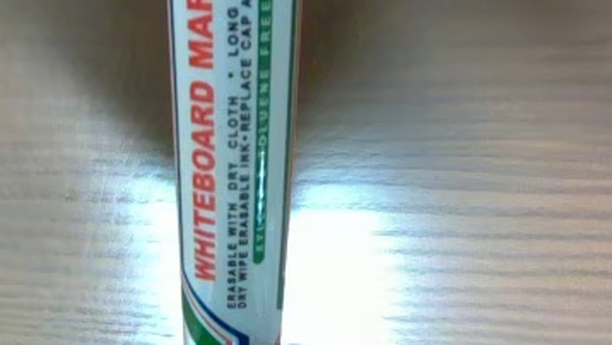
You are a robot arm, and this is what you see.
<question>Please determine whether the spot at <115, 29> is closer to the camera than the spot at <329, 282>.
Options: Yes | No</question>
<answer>Yes</answer>
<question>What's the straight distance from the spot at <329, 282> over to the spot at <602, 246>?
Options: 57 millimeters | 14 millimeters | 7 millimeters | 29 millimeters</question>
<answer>57 millimeters</answer>
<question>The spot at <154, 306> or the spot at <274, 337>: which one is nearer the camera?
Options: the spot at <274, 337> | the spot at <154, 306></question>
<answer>the spot at <274, 337></answer>
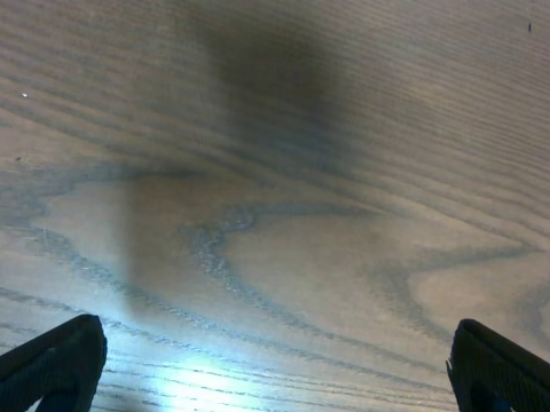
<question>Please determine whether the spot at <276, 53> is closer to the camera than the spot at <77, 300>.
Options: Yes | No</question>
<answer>No</answer>
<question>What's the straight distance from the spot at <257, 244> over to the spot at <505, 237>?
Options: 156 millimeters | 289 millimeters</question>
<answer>156 millimeters</answer>
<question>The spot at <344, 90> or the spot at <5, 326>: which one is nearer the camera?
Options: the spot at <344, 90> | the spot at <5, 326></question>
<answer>the spot at <5, 326></answer>
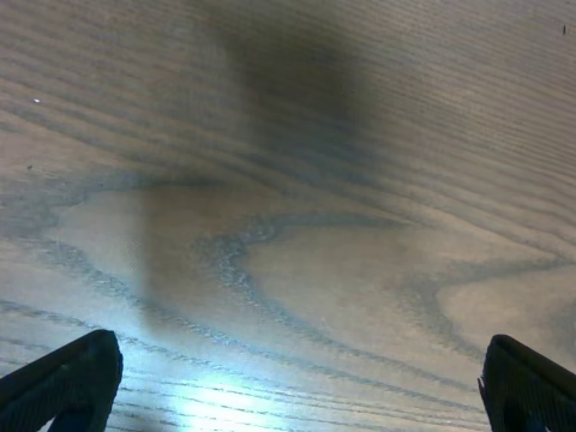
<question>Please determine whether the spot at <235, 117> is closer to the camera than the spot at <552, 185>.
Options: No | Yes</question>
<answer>Yes</answer>
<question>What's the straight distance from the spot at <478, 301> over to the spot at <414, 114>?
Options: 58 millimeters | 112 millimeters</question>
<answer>112 millimeters</answer>
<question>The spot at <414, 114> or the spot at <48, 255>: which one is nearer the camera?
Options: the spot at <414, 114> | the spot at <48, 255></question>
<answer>the spot at <48, 255></answer>
